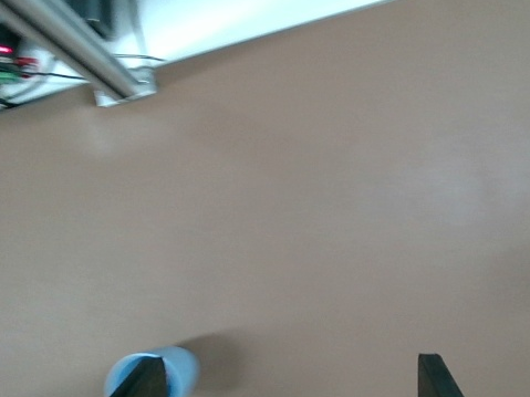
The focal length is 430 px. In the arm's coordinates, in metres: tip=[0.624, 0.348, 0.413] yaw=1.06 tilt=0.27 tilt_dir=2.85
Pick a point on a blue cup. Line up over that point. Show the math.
Blue cup: pixel (183, 373)
Going straight down, the gripper lands at: (330, 297)
Offset right in the picture ≈ -0.171 m
Offset up in the picture ≈ -0.081 m
Picture right, in the arm's axes = (cos(yaw), sin(yaw)) = (cos(1.06), sin(1.06)) = (0.489, 0.872)
Picture up, in the arm's axes = (-sin(yaw), cos(yaw)) = (-0.872, 0.489)
Move = offset right × picture right + offset up × picture up = -0.171 × (0.489, 0.872) + (-0.081) × (-0.872, 0.489) = (-0.013, -0.189) m
New position = tip + move = (0.624, 0.348) + (-0.013, -0.189) = (0.611, 0.159) m
Length of the move = √((-0.013)² + (-0.189)²) = 0.189 m
Lined up before the move (within 0.02 m)? 0.189 ≥ 0.02, so no
